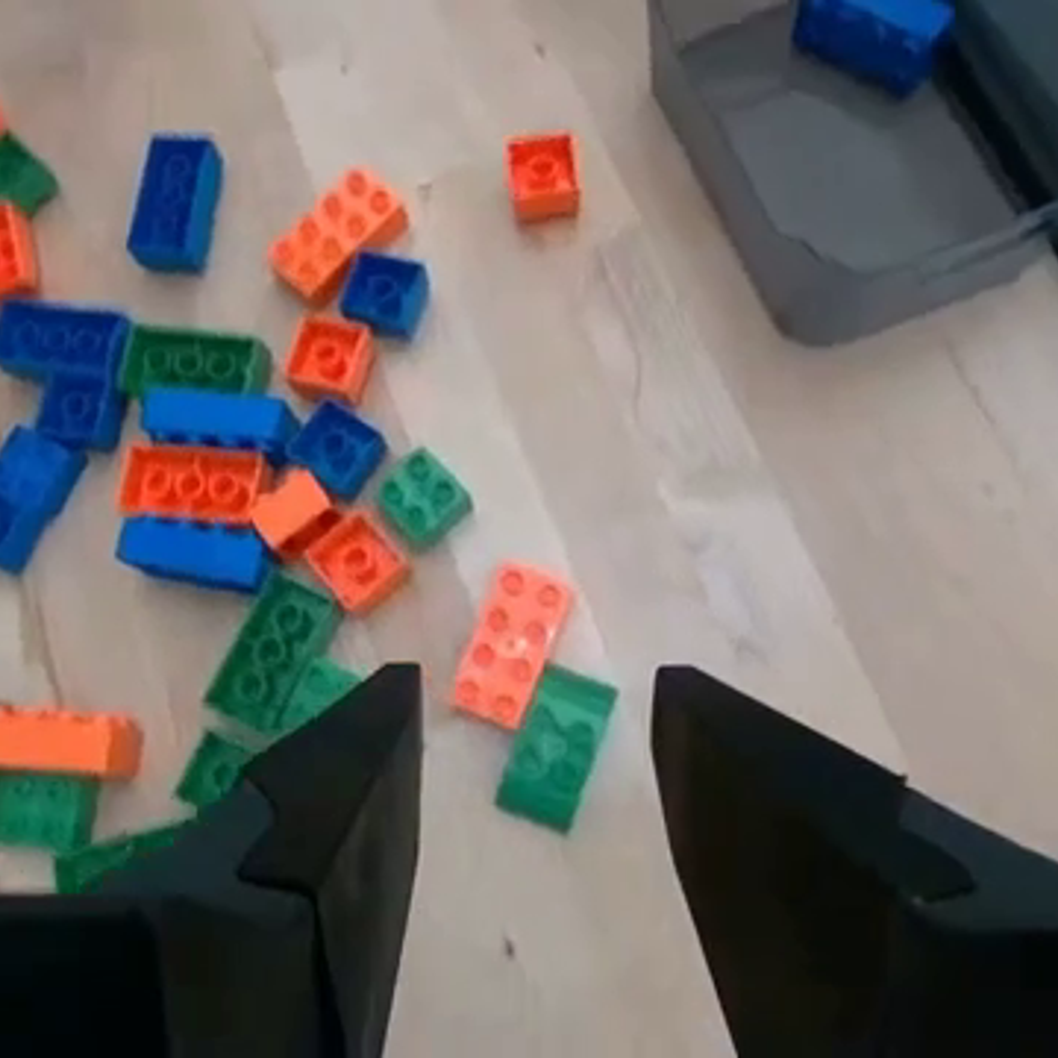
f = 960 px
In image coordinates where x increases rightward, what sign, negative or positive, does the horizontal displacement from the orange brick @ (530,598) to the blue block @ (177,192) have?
Negative
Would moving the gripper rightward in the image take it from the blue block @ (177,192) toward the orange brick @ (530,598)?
Yes
